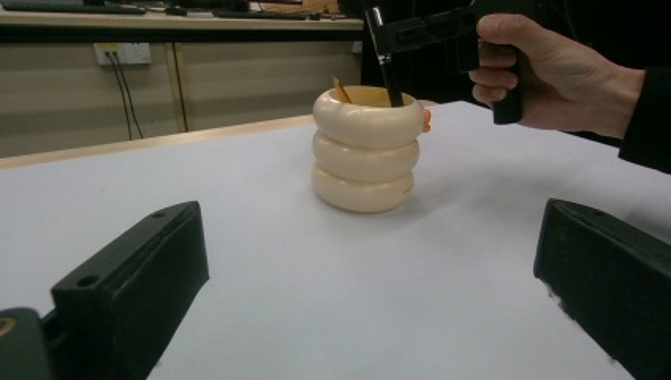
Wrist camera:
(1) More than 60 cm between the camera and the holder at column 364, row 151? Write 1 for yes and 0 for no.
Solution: 0
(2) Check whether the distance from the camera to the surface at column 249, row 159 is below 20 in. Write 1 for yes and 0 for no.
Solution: 1
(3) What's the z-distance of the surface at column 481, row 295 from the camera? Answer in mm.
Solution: about 239 mm
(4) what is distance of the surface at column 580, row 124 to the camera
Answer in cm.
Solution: about 29.2 cm
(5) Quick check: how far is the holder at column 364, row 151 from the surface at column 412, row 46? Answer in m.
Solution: about 0.097 m
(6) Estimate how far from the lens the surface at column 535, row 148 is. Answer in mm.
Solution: about 501 mm
